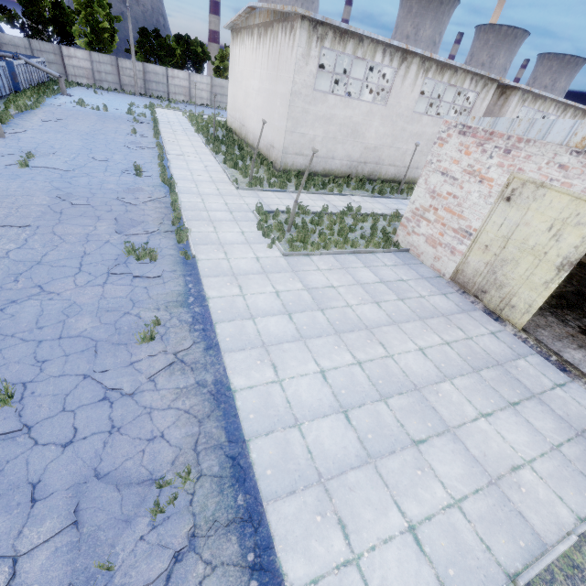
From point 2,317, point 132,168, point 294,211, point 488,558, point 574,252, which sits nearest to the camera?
point 488,558

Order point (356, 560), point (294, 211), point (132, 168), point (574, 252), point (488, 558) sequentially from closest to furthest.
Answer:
point (356, 560), point (488, 558), point (574, 252), point (294, 211), point (132, 168)

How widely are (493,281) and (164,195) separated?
1328 cm

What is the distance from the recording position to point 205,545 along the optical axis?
3818 mm

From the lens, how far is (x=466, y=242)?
10500 millimetres

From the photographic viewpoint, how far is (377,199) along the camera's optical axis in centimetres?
1905

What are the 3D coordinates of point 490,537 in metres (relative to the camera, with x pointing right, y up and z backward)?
(3.03, -3.74, -4.49)

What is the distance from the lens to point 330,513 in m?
4.36

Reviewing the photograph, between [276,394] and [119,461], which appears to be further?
[276,394]

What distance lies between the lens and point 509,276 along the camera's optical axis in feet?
30.5

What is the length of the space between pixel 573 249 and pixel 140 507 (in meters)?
11.1

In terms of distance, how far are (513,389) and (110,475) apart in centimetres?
855

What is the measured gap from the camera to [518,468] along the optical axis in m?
5.50

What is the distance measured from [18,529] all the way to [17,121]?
2462 cm

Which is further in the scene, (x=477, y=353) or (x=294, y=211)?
(x=294, y=211)

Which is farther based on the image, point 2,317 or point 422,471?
point 2,317

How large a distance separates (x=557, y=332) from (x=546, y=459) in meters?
5.52

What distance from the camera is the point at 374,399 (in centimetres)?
617

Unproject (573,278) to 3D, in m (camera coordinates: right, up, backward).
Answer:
(13.06, 0.66, -13.63)

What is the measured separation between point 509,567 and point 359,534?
87.3 inches

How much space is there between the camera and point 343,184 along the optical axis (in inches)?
774

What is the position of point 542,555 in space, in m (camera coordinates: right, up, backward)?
(3.77, -3.96, -4.42)

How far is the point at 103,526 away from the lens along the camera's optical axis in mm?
3725
